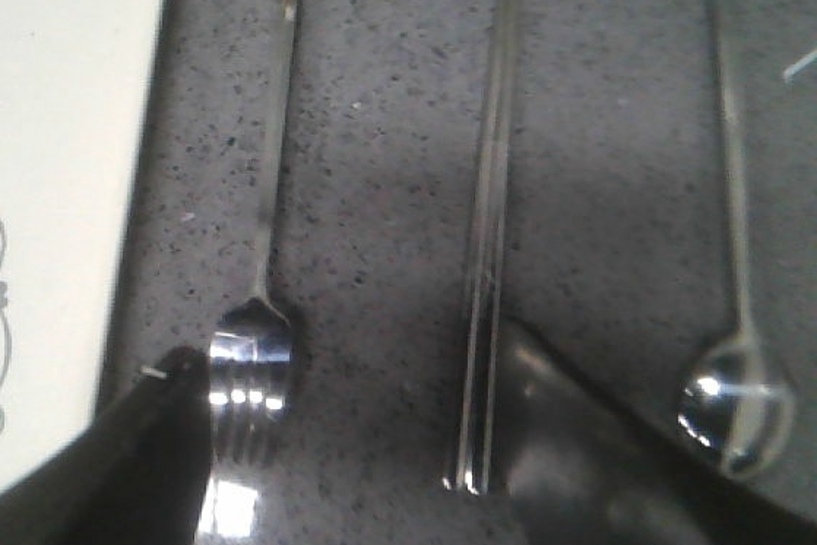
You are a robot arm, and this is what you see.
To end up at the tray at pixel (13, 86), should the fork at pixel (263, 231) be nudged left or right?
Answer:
left
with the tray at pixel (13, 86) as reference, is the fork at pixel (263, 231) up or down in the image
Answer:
down
